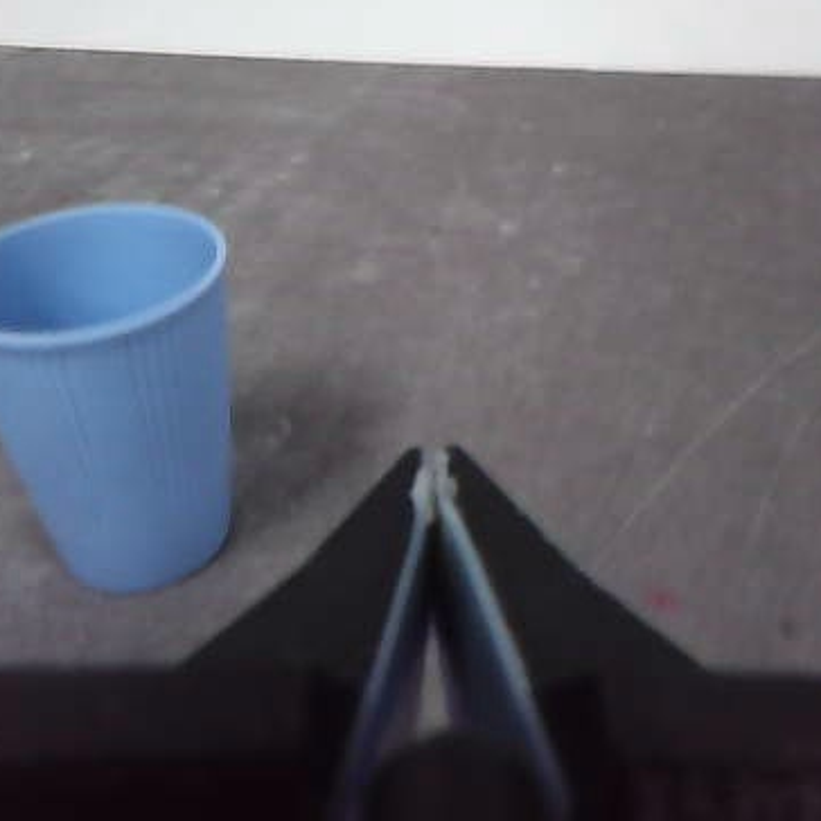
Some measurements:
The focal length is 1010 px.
> Suppose the lens faces south horizontally: is the cup more to the east or west of the image centre?
east
> As a diptych made by cutting this image in two, which panel shows the cup, right or left?
left
